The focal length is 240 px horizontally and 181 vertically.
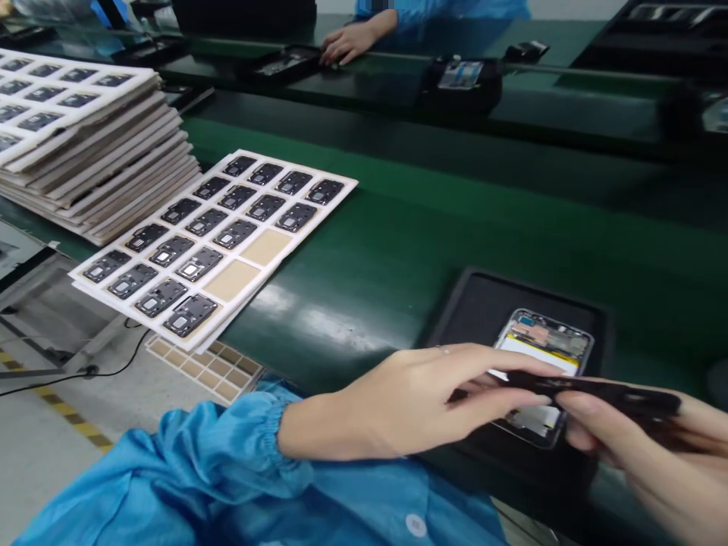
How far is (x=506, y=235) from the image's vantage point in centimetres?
43.5

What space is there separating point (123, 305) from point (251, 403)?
239mm

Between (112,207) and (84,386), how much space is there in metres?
1.15

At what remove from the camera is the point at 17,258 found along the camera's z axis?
325 mm

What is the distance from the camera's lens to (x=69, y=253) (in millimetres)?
277

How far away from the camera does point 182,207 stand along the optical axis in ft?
1.12

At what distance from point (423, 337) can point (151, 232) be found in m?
0.44

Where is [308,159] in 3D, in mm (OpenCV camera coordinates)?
(-110, -303, 487)

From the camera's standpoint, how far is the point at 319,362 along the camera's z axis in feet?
0.96

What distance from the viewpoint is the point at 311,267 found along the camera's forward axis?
34.0 cm

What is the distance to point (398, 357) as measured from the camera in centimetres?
20.0

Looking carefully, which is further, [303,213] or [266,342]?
[303,213]

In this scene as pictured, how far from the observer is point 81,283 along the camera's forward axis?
245 millimetres

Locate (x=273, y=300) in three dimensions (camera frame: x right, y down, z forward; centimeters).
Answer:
(-11.8, 4.9, 30.7)

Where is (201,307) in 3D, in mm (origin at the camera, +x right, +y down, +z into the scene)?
(-204, 60, 268)

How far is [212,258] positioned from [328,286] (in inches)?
6.90

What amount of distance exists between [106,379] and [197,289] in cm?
107.8

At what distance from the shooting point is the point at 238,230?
337 millimetres

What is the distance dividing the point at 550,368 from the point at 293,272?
0.26 metres

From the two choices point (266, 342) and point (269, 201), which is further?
point (269, 201)
